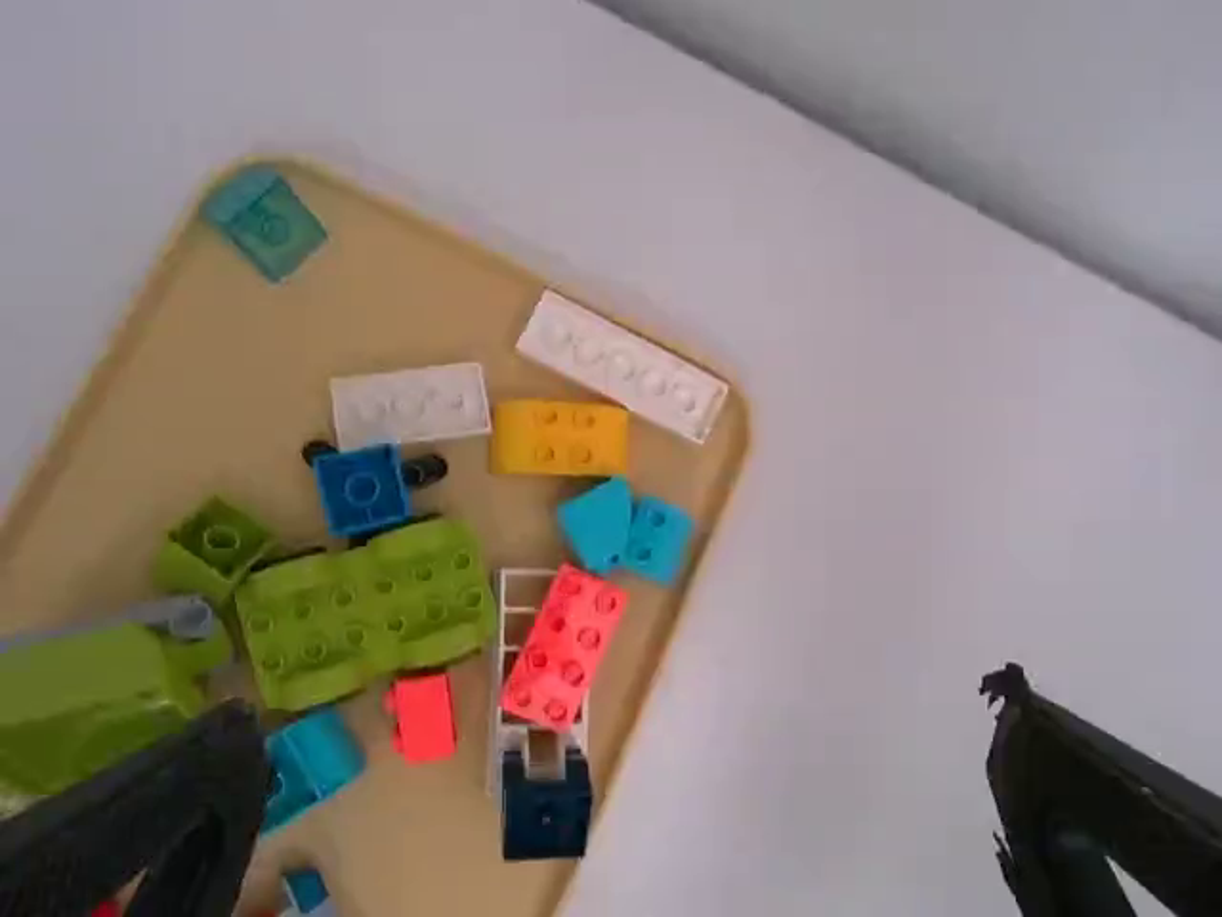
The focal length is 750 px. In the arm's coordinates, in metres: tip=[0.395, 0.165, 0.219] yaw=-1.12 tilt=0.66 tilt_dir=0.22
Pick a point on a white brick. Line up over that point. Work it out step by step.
White brick: pixel (625, 365)
Where the gripper would land: (537, 647)
Offset right in the picture ≈ 0.039 m
Offset up in the picture ≈ 0.124 m
Picture right, in the arm's axes = (cos(yaw), sin(yaw)) = (cos(-1.12), sin(-1.12)) = (0.436, -0.900)
Picture up, in the arm's axes = (-sin(yaw), cos(yaw)) = (0.900, 0.436)
Move = offset right × picture right + offset up × picture up = 0.039 × (0.436, -0.900) + 0.124 × (0.900, 0.436) = (0.129, 0.019) m
Goal = tip + move = (0.395, 0.165) + (0.129, 0.019) = (0.524, 0.184) m
Distance to move = √(0.129² + 0.019²) = 0.130 m
Lined up to begin with (within 0.02 m)? 0.130 ≥ 0.02, so no
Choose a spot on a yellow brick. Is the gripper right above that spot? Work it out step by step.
Yellow brick: pixel (558, 438)
Where the gripper would land: (537, 647)
Offset right in the picture ≈ 0.008 m
Offset up in the picture ≈ 0.088 m
Picture right, in the arm's axes = (cos(yaw), sin(yaw)) = (cos(-1.12), sin(-1.12)) = (0.436, -0.900)
Picture up, in the arm's axes = (-sin(yaw), cos(yaw)) = (0.900, 0.436)
Move = offset right × picture right + offset up × picture up = 0.008 × (0.436, -0.900) + 0.088 × (0.900, 0.436) = (0.083, 0.031) m
Goal = tip + move = (0.395, 0.165) + (0.083, 0.031) = (0.478, 0.196) m
Distance to move = √(0.083² + 0.031²) = 0.089 m
Lined up (within 0.02 m)? 0.089 ≥ 0.02, so no
